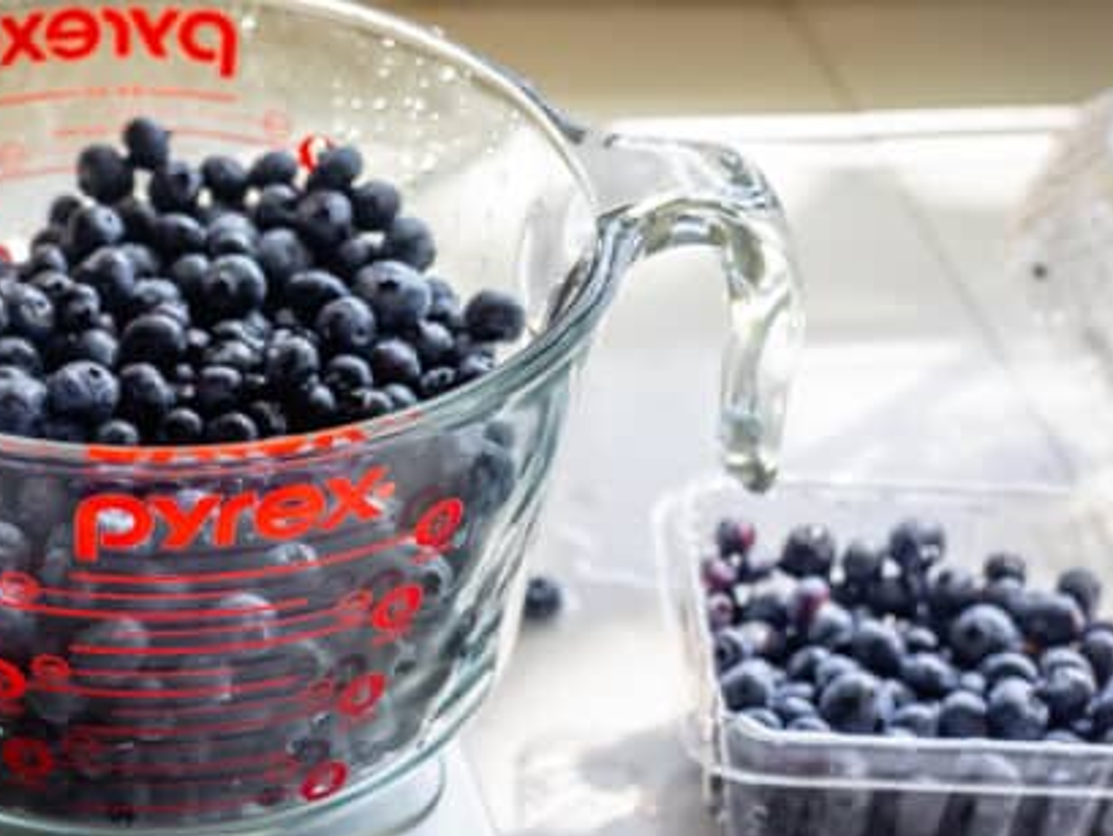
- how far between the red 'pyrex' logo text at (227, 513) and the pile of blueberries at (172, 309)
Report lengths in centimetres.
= 9.4
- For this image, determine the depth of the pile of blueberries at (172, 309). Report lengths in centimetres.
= 74.0
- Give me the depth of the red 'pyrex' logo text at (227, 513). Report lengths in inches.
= 26.0
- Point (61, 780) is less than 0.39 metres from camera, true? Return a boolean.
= false
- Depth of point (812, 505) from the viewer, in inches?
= 35.2
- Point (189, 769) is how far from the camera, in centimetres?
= 70.8
